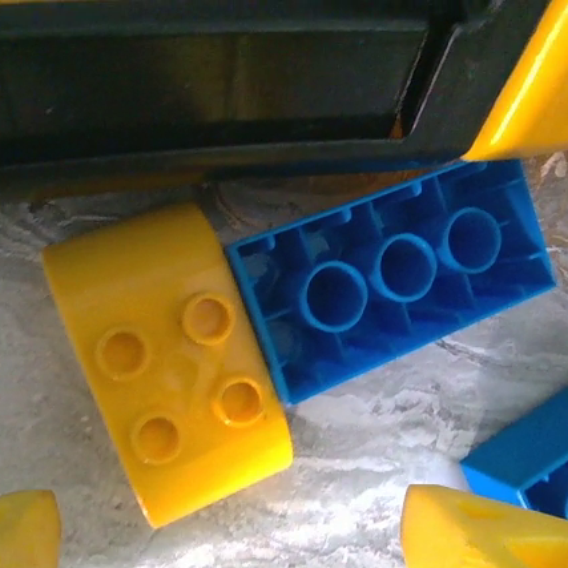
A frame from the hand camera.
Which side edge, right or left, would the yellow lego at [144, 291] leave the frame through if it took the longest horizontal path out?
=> right
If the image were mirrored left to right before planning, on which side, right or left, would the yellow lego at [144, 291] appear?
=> right
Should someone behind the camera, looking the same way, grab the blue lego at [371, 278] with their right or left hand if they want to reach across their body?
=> left
